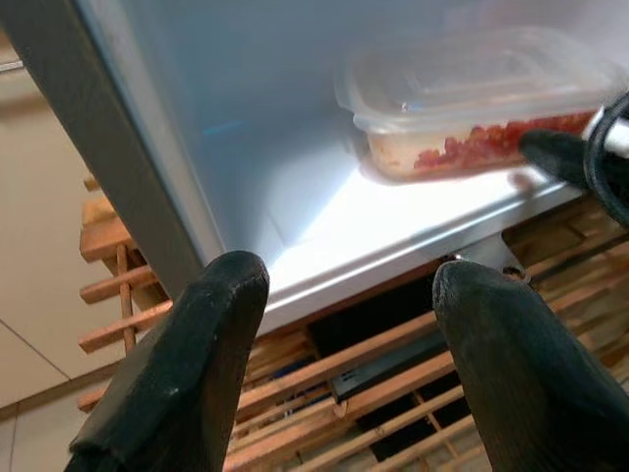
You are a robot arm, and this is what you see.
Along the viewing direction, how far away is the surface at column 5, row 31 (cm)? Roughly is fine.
The depth is 10 cm.
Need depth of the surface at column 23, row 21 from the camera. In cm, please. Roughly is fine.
It's 10 cm away.
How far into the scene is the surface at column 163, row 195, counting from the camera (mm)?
It's about 147 mm away.
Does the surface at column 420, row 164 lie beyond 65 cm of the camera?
no
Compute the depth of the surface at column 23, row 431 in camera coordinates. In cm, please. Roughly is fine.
Roughly 86 cm from the viewpoint.
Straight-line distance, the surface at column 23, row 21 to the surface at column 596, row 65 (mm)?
Straight line: 358 mm.
